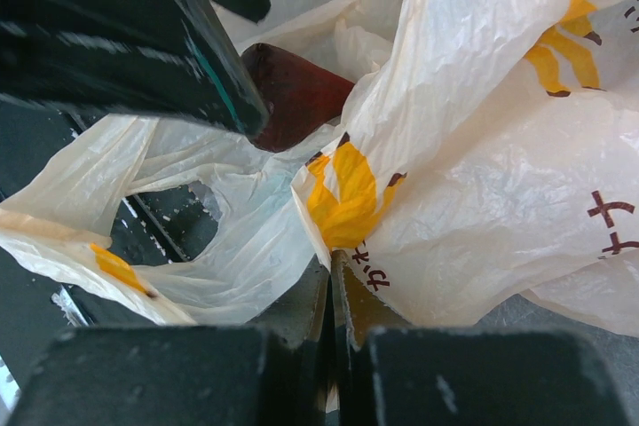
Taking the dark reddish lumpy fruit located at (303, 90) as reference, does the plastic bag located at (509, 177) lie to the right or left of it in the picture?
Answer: Right
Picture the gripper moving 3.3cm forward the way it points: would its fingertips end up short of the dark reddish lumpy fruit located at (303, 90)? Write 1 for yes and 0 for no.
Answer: 1
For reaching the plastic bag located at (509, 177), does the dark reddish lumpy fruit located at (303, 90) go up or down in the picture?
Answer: Down
